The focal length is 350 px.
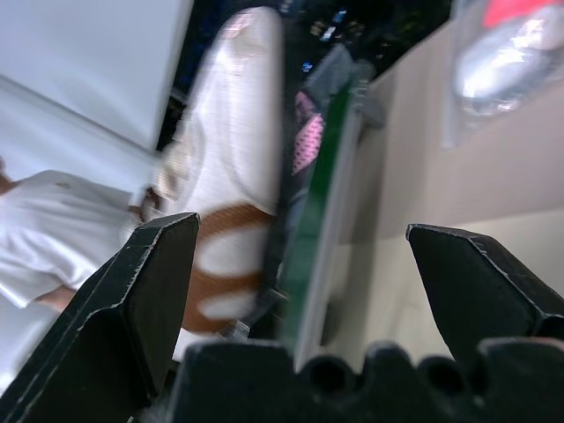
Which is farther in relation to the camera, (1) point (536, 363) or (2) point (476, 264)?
(2) point (476, 264)

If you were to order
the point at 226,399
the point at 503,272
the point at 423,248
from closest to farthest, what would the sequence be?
the point at 226,399
the point at 503,272
the point at 423,248

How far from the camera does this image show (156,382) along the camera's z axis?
66 mm

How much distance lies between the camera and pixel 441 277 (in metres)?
0.086

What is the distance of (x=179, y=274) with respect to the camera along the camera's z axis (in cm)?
8.4

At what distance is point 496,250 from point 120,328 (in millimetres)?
74

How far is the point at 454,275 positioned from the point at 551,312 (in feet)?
0.073

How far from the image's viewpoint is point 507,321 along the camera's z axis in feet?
0.210

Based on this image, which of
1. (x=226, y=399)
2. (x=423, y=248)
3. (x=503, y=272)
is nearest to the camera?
(x=226, y=399)

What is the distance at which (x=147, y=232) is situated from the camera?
2.97 inches

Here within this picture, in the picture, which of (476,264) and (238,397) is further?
(476,264)

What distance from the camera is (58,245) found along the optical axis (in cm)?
96.2

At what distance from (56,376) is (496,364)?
0.064 m

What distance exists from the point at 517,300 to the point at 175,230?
7.1 centimetres

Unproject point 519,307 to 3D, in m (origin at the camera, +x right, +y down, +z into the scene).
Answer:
(0.043, 0.018, 0.061)

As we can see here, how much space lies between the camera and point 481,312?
7.0cm

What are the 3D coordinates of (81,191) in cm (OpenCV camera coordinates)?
(-60.8, -5.1, 106.5)

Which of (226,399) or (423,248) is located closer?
(226,399)

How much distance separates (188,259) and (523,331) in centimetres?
7.6

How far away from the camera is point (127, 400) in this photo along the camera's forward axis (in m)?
0.063

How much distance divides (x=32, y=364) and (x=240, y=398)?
3.4 centimetres

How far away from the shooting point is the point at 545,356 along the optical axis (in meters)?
0.050

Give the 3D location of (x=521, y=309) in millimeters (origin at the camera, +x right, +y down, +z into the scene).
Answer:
(43, 18, 61)
